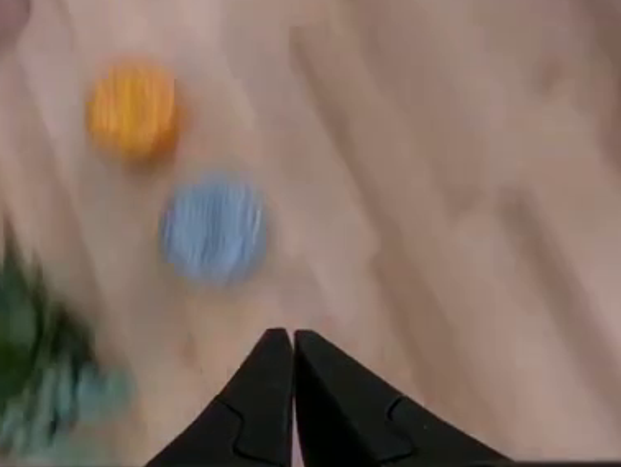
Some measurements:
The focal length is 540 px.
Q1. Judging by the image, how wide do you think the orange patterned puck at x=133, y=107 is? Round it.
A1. Best guess: 6 cm.

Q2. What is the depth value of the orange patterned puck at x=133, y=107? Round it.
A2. Roughly 32 cm from the viewpoint.

